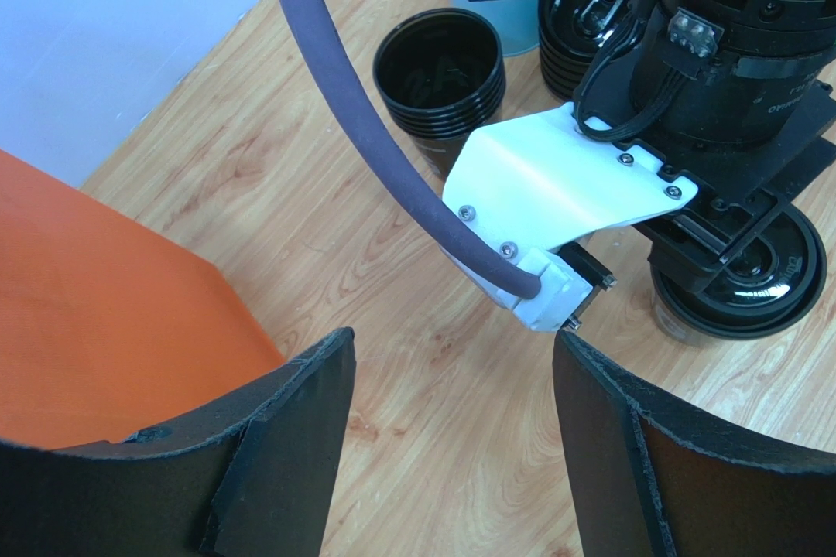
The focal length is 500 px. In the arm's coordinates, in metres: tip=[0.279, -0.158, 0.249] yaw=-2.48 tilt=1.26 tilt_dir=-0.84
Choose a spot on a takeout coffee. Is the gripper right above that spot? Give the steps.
Takeout coffee: pixel (755, 273)
Spot straight below the gripper: (525, 427)
Gap right in the picture ≈ 0.134 m
Gap up in the picture ≈ 0.067 m
Picture right, in the arm's axes = (cos(yaw), sin(yaw)) = (cos(-2.48), sin(-2.48)) = (-0.789, -0.614)
Picture up, in the arm's axes = (-sin(yaw), cos(yaw)) = (0.614, -0.789)
Move = gap right × picture right + gap up × picture up = 0.134 × (-0.789, -0.614) + 0.067 × (0.614, -0.789) = (-0.065, -0.135) m
Target = tip + move = (0.279, -0.158) + (-0.065, -0.135) = (0.214, -0.293) m
Length of the move = √((-0.065)² + (-0.135)²) = 0.150 m
Lined up (within 0.02 m)? 0.150 ≥ 0.02, so no
